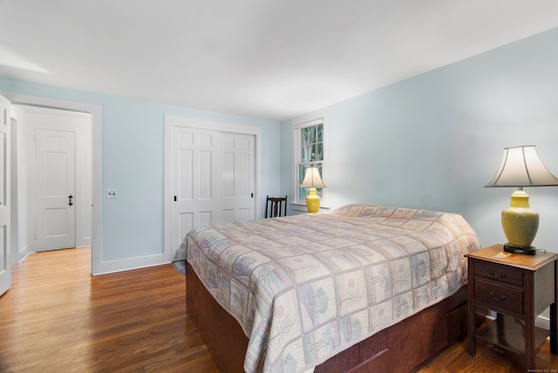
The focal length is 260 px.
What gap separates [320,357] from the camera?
1127mm

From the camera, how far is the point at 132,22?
1.82 m

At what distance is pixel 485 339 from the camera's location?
1.72m

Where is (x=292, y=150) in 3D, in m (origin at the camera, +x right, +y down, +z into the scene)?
(0.24, -0.62, 4.50)

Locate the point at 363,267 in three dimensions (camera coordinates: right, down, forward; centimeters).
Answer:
(44, 43, 136)

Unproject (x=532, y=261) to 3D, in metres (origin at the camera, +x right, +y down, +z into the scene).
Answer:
(1.55, 0.46, 1.58)

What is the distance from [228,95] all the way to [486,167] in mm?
2868

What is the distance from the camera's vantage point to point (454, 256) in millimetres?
1898

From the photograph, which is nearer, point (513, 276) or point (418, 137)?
point (513, 276)

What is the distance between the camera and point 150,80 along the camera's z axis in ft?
9.41

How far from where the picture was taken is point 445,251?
1843 mm

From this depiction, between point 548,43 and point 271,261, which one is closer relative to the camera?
point 271,261

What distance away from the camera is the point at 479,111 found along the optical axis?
2.27m

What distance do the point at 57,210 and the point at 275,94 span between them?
4384 mm

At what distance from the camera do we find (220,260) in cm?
153

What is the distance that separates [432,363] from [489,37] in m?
2.42

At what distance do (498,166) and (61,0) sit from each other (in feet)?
11.1

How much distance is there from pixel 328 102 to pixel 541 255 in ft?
9.02

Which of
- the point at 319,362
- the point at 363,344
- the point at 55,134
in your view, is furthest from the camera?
the point at 55,134

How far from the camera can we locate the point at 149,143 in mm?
3648

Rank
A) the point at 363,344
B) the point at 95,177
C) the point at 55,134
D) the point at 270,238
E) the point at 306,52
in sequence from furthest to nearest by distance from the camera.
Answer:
1. the point at 55,134
2. the point at 95,177
3. the point at 306,52
4. the point at 270,238
5. the point at 363,344

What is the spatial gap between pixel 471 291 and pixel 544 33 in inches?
78.5

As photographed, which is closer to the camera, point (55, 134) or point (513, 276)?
point (513, 276)
